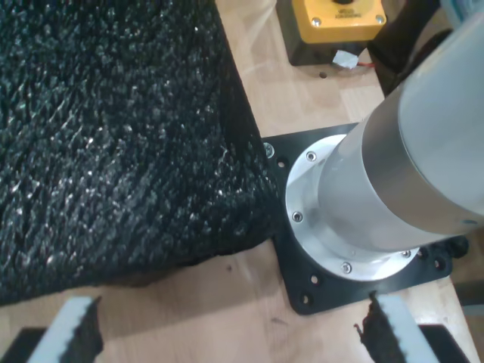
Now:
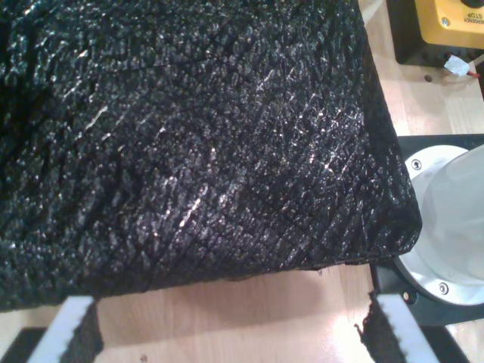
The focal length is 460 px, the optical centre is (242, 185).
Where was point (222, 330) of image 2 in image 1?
[135, 331]
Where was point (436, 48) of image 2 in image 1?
[318, 46]
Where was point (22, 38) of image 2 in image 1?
out of view
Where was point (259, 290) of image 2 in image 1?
[169, 290]
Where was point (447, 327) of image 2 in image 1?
[356, 304]
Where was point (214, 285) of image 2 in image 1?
[124, 291]
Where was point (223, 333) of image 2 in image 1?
[136, 335]
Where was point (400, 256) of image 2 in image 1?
[300, 242]
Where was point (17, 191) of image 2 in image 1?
out of view
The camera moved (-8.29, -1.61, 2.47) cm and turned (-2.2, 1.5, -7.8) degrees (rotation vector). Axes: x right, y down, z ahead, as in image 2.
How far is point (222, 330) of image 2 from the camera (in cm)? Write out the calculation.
In image 1: (135, 331)
Lens distortion: small
Corrected for the turn = (135, 331) rotated by (2.2, -1.5, 7.8) degrees = (106, 296)
Disparity in x = 106 - 222 = -116 px
Pixels from centre = 106 - 242 = -136 px
Depth = (focal length * move right - pixels from centre * move ahead) / disparity = (460 * (-8.29) - (-136) * 2.47) / (-116) = (-3813.4 - (-335.92)) / (-116) = -3477.48 / (-116) = 30.0 cm
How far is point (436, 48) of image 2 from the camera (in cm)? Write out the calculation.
In image 1: (318, 46)
Lens distortion: small
Corrected for the turn = (318, 46) rotated by (2.2, -1.5, 7.8) degrees = (326, 38)
Disparity in x = 326 - 436 = -110 px
Pixels from centre = 326 - 242 = 84 px
Depth = (focal length * move right - pixels from centre * move ahead) / disparity = (460 * (-8.29) - 84 * 2.47) / (-110) = (-3813.4 - 207.48) / (-110) = -4020.88 / (-110) = 36.6 cm
